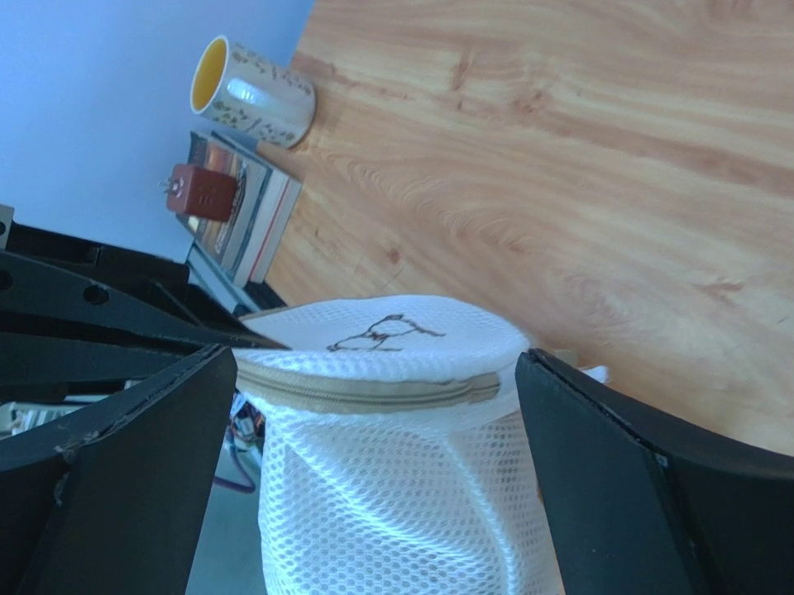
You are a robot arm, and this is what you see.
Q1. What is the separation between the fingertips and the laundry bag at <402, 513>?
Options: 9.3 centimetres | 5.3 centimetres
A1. 9.3 centimetres

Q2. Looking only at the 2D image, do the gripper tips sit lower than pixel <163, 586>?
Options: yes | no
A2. no

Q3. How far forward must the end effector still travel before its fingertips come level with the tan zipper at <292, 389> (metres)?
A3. 0.015 metres

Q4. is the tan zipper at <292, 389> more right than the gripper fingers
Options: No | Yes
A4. No

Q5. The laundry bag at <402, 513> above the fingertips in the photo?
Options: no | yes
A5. no

